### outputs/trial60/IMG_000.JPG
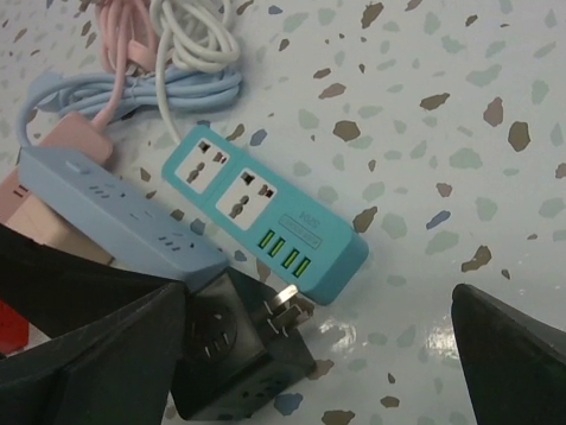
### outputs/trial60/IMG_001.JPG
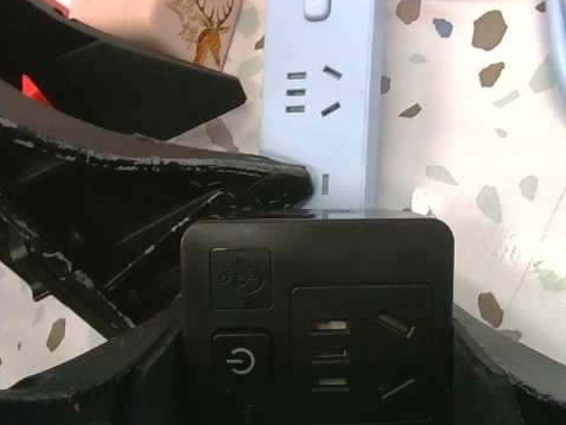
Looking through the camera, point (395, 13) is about 224 mm away.
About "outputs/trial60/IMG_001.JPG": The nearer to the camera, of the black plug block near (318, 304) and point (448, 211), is the black plug block near (318, 304).
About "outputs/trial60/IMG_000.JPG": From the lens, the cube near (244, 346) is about 229 mm away.
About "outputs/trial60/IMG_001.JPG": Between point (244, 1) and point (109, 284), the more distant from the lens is point (244, 1).
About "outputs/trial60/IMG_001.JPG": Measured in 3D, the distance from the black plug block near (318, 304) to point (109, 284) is 73 mm.
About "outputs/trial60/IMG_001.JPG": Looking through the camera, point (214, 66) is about 258 mm away.
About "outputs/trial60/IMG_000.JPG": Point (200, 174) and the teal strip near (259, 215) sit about 61 mm from each other.
